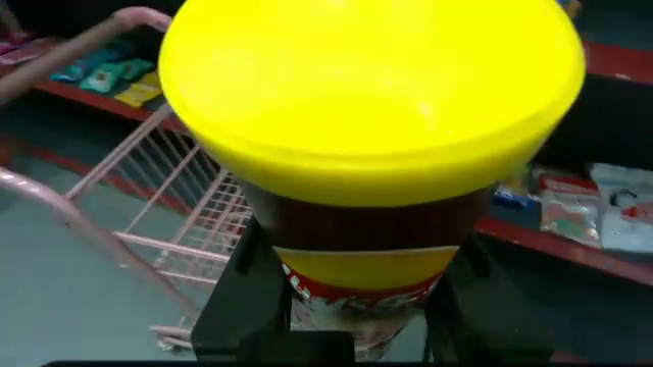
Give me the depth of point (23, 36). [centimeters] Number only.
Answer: 125.2
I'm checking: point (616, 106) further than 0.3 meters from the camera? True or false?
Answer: true
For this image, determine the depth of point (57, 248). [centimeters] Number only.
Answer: 123.0
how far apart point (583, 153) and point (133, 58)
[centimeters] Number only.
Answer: 145.2
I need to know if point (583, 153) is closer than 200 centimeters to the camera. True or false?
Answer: true
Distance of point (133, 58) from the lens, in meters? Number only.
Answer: 1.155
